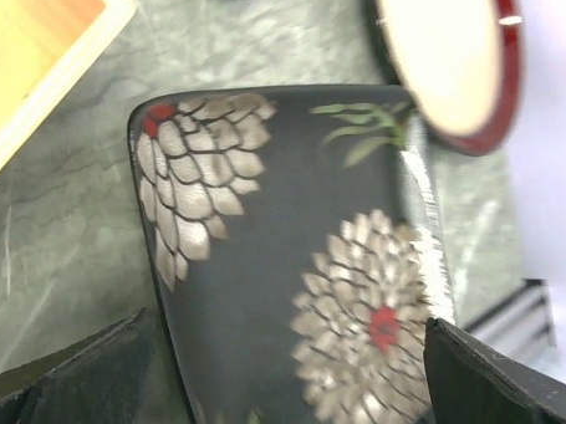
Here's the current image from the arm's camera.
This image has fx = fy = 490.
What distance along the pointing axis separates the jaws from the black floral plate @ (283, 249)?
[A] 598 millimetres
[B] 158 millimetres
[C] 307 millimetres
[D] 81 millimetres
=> D
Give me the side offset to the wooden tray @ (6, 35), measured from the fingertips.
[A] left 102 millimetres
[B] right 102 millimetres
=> A
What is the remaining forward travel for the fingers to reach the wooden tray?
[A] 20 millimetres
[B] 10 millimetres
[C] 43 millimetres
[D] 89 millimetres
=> D
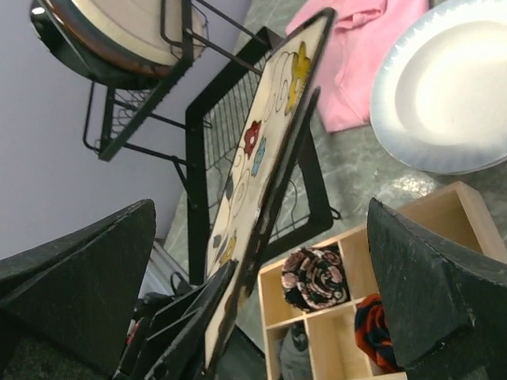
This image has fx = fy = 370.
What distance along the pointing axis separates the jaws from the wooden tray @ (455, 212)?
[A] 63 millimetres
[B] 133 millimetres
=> B
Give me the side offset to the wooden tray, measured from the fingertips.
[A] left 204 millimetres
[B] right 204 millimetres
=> B
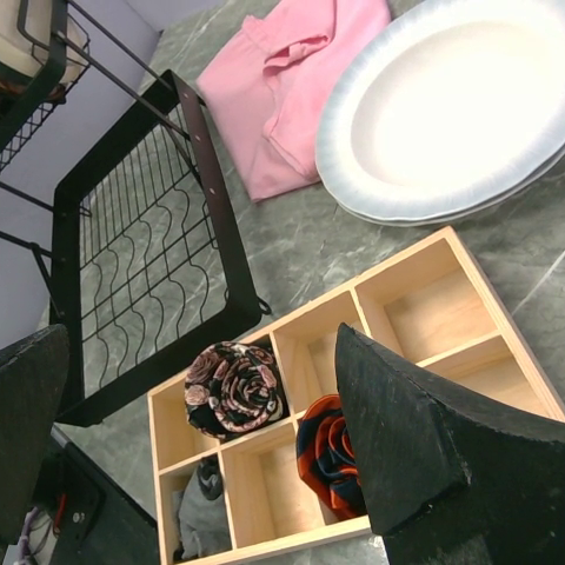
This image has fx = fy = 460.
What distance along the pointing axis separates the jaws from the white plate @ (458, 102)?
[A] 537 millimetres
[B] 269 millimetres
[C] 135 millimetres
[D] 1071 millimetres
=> B
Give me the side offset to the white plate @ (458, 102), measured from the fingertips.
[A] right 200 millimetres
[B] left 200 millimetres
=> A
